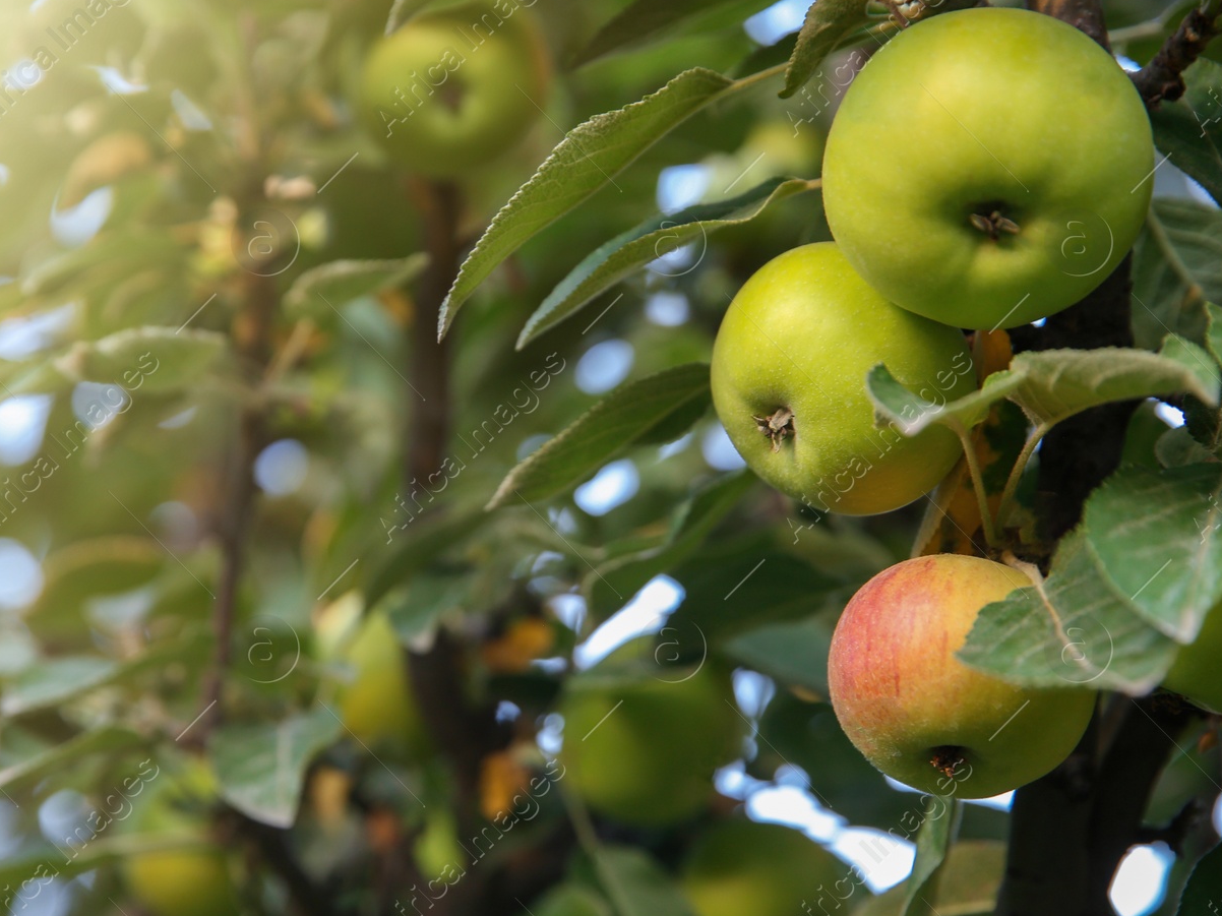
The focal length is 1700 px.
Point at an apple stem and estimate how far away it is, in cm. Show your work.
Location: (977, 483)
Edges: (957, 419), (997, 549)
Span in pixels = √((997 - 957)² + (549 - 419)²) = 136 px
Actual span ≈ 3.2 cm
Depth = focal length · actual span / span in pixels = 1700 · 3.2 / 136 = 40.0 cm
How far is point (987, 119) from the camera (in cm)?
36.2
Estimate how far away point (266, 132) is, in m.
0.69
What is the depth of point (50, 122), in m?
0.67
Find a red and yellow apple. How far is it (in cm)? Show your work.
Location: (940, 689)
Edges: (859, 592), (1029, 781)
Span in pixels = √((1029 - 859)² + (781 - 592)²) = 254 px
Actual span ≈ 5.5 cm
Depth = focal length · actual span / span in pixels = 1700 · 5.5 / 254 = 36.8 cm
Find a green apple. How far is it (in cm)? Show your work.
Location: (989, 169)
Edges: (837, 237), (1140, 98)
Span in pixels = √((1140 - 837)² + (237 - 98)²) = 333 px
Actual span ≈ 7.2 cm
Depth = focal length · actual span / span in pixels = 1700 · 7.2 / 333 = 36.8 cm
